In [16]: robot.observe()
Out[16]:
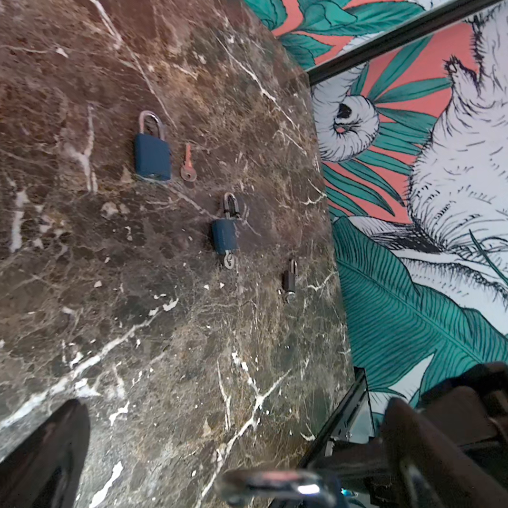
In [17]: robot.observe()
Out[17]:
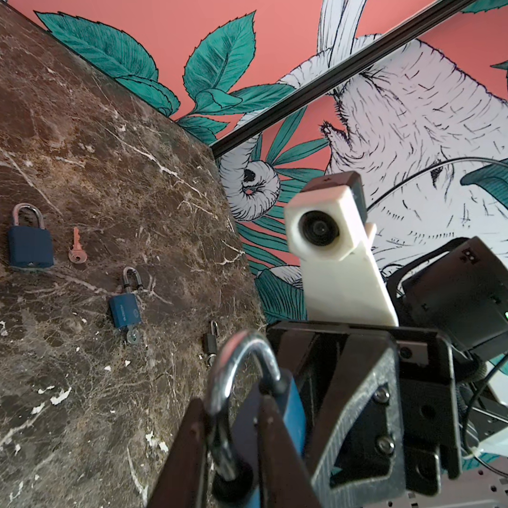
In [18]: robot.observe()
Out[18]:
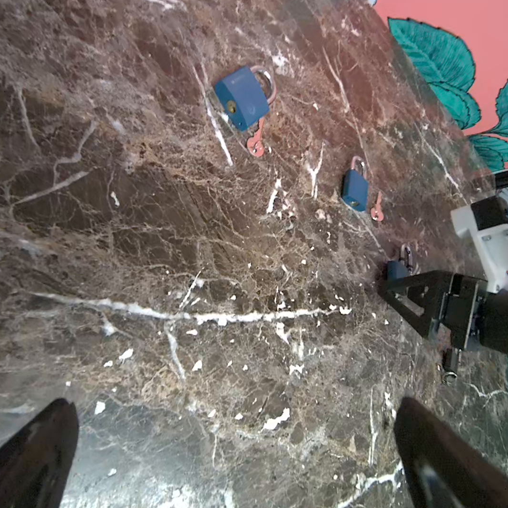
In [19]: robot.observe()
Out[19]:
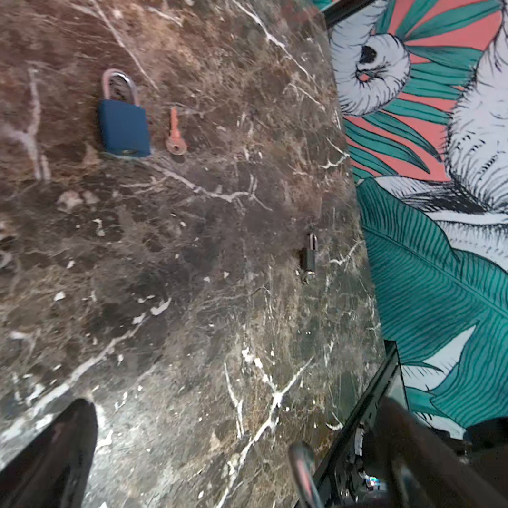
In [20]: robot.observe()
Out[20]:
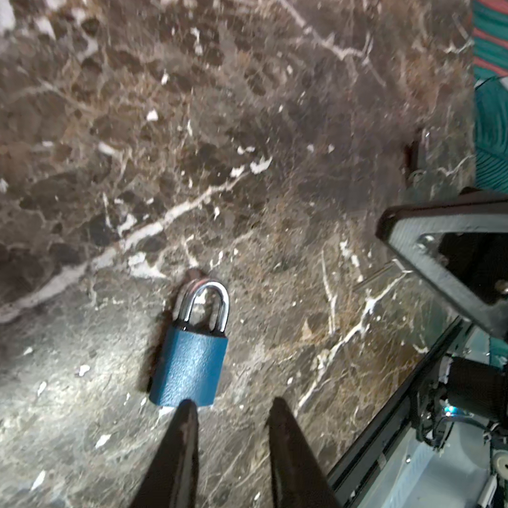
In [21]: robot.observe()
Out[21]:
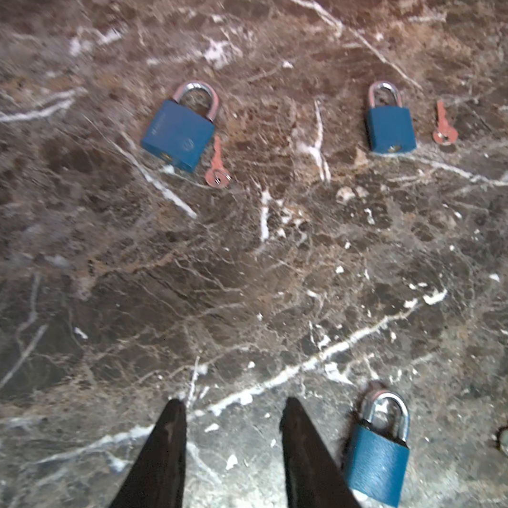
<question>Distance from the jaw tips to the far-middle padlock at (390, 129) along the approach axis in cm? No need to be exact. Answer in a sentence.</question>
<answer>Counting only the direction the gripper points, the far-middle padlock at (390, 129) is ahead of the jaw tips by 21 centimeters.</answer>
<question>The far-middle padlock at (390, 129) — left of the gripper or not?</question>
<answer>nope</answer>
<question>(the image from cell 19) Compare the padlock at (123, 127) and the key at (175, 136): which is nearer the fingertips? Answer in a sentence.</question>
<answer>Of the key at (175, 136) and the padlock at (123, 127), the fingertips are closer to the padlock.</answer>
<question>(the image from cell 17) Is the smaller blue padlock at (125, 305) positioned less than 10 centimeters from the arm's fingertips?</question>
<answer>nope</answer>
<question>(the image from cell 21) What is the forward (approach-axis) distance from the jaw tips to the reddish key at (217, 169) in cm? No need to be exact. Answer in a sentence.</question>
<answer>Counting only the direction the gripper points, the reddish key at (217, 169) is ahead of the jaw tips by 19 centimeters.</answer>
